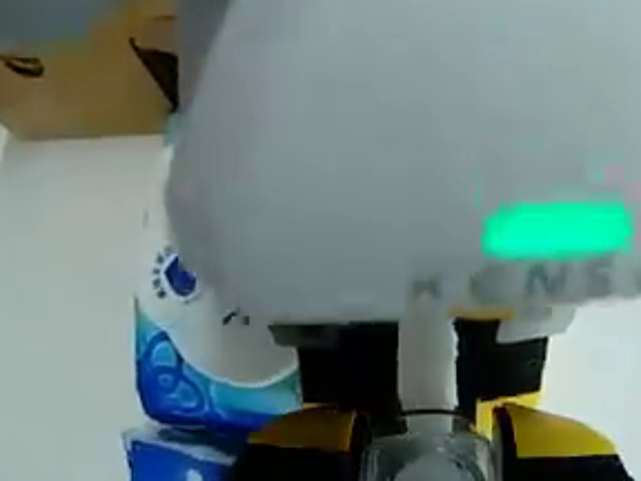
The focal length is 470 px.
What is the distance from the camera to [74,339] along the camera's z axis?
0.248m

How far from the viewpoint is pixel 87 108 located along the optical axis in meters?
0.240

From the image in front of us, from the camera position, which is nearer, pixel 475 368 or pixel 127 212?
pixel 475 368

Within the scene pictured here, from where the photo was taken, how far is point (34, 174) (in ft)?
0.929

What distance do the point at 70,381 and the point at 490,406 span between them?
234mm

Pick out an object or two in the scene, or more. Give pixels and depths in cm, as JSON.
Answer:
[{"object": "cardboard shoe box", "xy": [65, 70], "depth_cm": 20.2}, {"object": "blue-printed soft pack", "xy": [192, 359], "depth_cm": 16.2}]

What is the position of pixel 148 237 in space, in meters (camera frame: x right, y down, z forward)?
(-0.068, 0.000, 0.175)

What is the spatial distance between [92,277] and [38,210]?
7.0cm

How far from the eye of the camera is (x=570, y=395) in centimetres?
19.1

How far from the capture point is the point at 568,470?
0.071 m

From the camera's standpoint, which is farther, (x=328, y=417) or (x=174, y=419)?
(x=174, y=419)

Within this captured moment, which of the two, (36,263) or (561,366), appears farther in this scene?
(36,263)

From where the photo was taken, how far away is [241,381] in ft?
0.515

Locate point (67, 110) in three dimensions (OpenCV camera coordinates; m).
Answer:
(-0.153, -0.069, 0.242)

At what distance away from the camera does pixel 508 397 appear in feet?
0.408

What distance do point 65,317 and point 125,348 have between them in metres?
0.049

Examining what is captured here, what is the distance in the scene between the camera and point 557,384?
0.194 m
